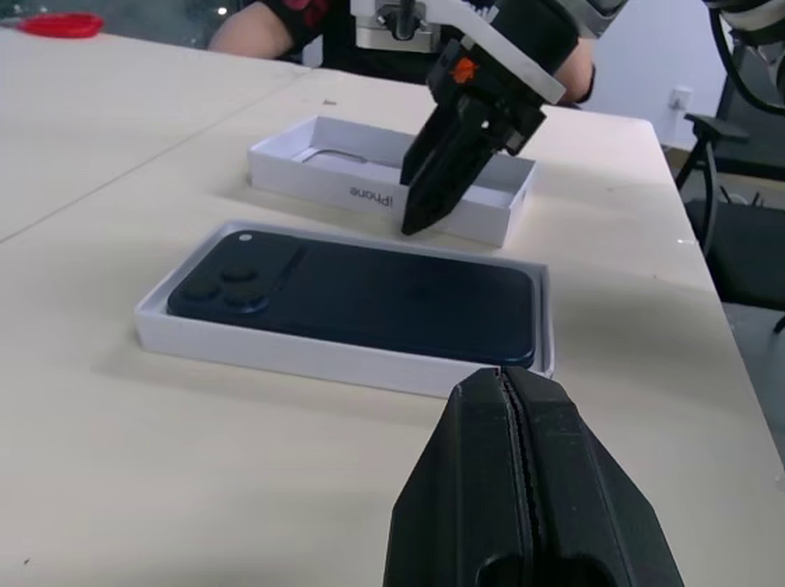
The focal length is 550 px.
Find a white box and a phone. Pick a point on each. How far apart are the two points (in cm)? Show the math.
White box: pixel (165, 334), depth ≈ 21.9 cm
Phone: pixel (297, 301), depth ≈ 22.9 cm
Offset across the image ≈ 5.3 cm
Depth offset = 22.9 − 21.9 = 1.0 cm
Distance = √(offset across the image² + depth offset²) = √(5.3² + 1.0²) = 5.4 cm
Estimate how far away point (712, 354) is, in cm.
27.3
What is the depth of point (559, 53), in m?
0.271
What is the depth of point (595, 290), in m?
0.306
